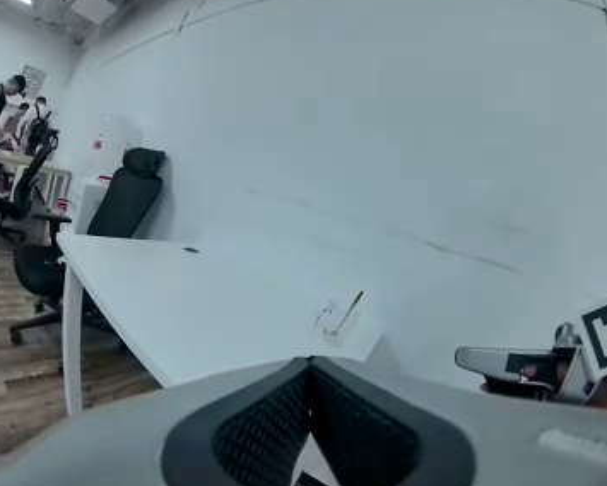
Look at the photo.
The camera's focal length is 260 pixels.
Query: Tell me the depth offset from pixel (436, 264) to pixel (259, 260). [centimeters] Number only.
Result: 31.6
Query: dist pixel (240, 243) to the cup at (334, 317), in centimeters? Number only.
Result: 61.9
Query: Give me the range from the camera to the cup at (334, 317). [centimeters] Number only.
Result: 60.6
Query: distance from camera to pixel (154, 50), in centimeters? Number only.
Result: 172.1
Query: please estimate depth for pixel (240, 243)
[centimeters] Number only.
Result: 109.0
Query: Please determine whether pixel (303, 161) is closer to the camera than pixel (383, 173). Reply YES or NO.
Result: NO
